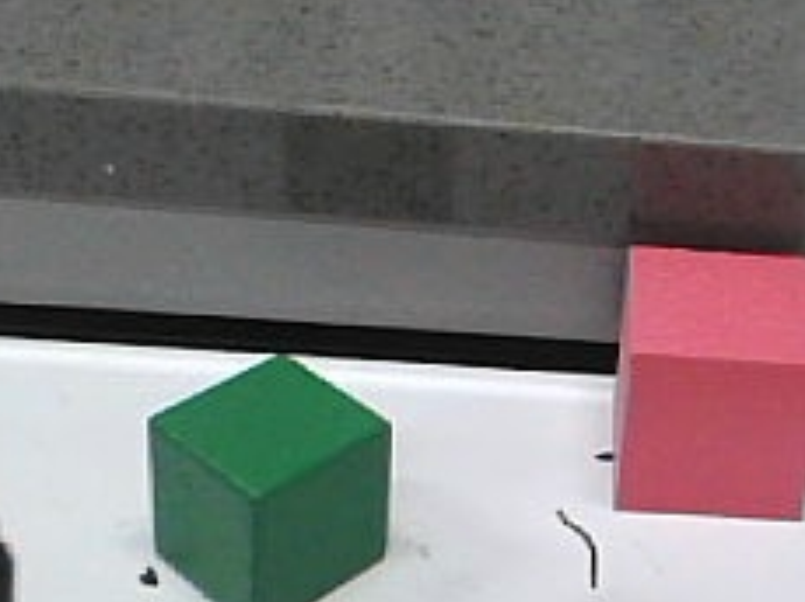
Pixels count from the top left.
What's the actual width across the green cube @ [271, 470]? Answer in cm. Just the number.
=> 7.4
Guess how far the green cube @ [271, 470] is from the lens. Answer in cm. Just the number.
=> 45.5
